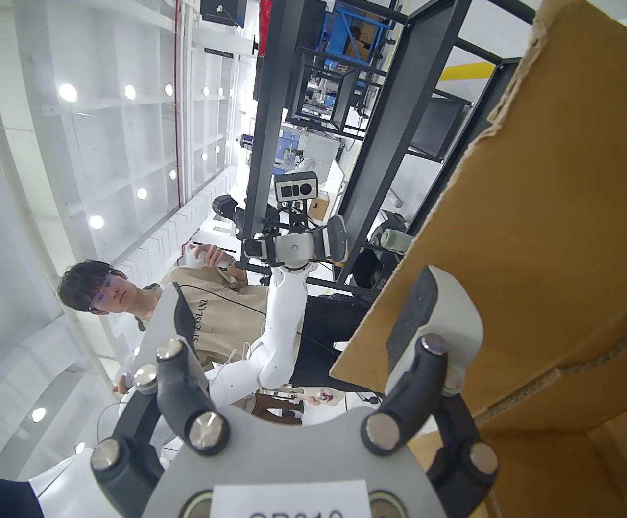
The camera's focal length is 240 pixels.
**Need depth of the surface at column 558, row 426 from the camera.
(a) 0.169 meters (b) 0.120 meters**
(a)

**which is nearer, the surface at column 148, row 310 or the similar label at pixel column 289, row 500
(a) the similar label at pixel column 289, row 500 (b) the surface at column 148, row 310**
(a)

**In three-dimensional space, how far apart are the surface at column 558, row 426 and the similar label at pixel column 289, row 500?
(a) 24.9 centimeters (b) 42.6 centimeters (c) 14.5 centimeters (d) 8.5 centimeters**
(a)

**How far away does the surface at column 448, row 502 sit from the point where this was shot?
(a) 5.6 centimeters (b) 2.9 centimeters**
(a)

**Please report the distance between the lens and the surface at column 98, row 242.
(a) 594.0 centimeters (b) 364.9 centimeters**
(b)

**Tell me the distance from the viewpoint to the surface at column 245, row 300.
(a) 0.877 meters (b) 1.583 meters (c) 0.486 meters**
(a)

